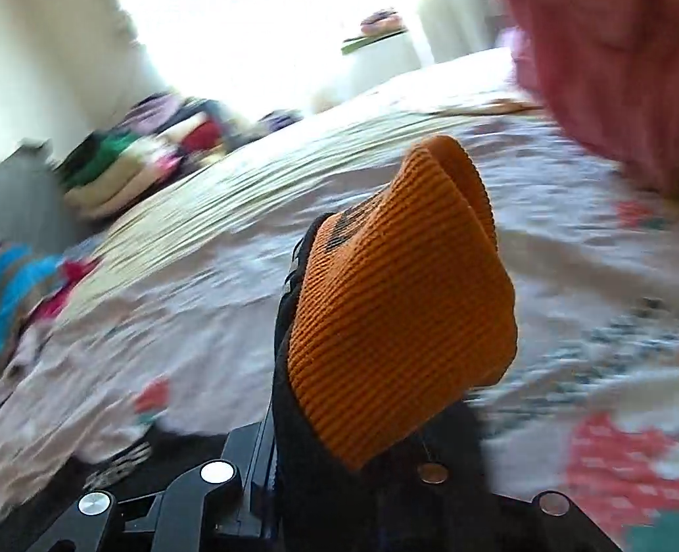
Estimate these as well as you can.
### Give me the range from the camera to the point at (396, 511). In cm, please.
6.5 cm

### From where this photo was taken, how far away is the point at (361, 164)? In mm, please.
660 mm

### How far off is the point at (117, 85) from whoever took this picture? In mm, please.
2272 mm

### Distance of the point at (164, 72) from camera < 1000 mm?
no

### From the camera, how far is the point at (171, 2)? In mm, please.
2106 mm

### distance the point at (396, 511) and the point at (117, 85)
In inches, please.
119.1 in

